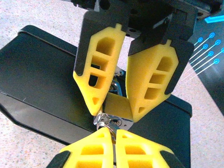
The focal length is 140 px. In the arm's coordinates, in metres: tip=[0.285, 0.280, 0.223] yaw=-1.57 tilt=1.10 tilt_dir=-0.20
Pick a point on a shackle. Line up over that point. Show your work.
Shackle: at (117, 86)
Spot straight below the gripper: (73, 163)
Offset right in the image ≈ 0.014 m
Offset up in the image ≈ 0.061 m
Image right, in the arm's axes = (cos(yaw), sin(yaw)) = (cos(-1.57), sin(-1.57)) = (0.001, -1.000)
Image up, in the arm's axes = (-sin(yaw), cos(yaw)) = (1.000, 0.001)
Move = offset right × image right + offset up × image up = 0.014 × (0.001, -1.000) + 0.061 × (1.000, 0.001) = (0.061, -0.014) m
Target = tip + move = (0.285, 0.280) + (0.061, -0.014) = (0.346, 0.266) m
Distance to move = √(0.061² + (-0.014)²) = 0.063 m
Already lined up (within 0.02 m)? 0.063 ≥ 0.02, so no
